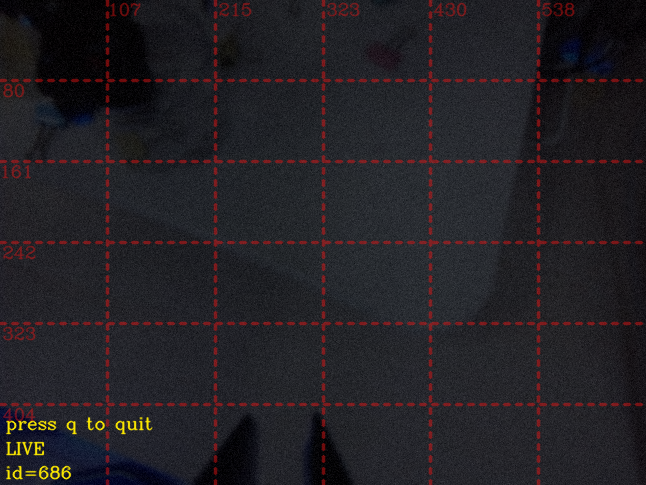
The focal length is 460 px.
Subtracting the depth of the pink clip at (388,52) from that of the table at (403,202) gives -5.0 cm.
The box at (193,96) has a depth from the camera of 32.0 cm.
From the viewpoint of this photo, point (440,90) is 36.1 cm away.
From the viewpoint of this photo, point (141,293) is 35.7 cm away.
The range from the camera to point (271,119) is 35.3 cm.
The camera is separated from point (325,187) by 32.7 cm.
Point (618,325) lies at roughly 34.1 cm from the camera.
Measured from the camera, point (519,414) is 31.7 cm away.
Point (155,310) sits 35.2 cm from the camera.
